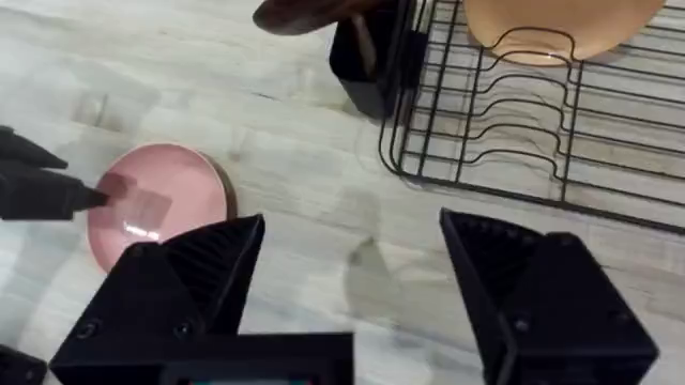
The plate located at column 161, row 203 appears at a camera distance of 48.7 centimetres.
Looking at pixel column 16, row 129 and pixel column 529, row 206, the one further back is pixel column 16, row 129.
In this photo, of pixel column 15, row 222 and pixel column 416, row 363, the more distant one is pixel column 15, row 222.
